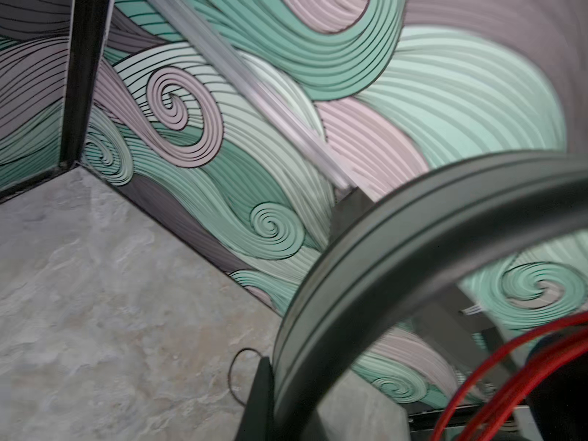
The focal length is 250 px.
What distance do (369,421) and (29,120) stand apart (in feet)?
3.275

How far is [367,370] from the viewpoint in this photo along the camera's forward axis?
75.9 centimetres

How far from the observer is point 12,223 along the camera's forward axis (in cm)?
39.2

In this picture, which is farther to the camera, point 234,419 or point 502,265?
point 502,265

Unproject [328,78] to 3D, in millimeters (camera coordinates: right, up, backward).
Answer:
(50, 202, -386)

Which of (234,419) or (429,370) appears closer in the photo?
(234,419)

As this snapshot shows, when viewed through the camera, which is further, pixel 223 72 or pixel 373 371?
pixel 373 371

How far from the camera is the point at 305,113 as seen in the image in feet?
1.369

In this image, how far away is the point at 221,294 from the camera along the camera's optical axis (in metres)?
0.587

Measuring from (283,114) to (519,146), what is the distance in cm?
35.1

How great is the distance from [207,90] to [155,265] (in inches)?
13.81

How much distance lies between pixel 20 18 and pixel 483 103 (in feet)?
2.104

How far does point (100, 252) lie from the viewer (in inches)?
18.05

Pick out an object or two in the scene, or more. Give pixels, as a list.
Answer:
- headband (386,259)

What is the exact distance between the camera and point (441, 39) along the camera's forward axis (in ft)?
1.124

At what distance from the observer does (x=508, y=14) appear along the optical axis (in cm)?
32.2

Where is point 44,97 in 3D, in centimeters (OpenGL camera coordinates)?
(-44.1, 20.3, -40.9)

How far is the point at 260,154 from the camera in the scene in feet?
1.557
